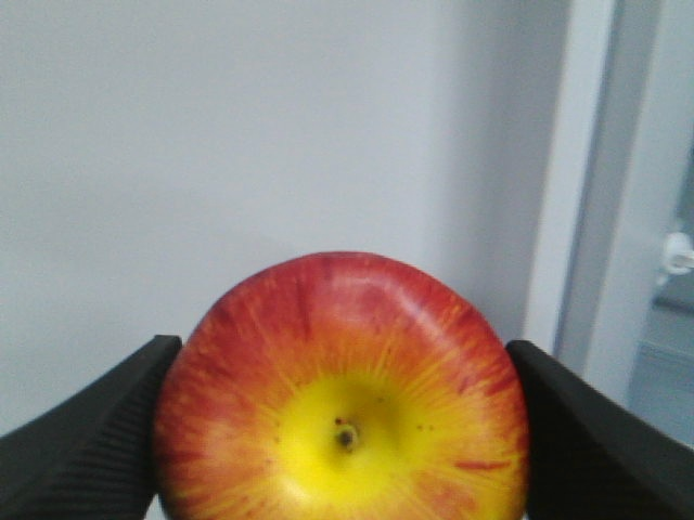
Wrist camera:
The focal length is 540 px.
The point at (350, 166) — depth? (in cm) 18.5cm
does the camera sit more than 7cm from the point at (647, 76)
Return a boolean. true
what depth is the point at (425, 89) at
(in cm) 17.3cm
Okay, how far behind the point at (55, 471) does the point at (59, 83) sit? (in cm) 12.9cm
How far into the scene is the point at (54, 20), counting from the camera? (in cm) 19.1cm
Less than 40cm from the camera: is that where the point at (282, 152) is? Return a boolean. true
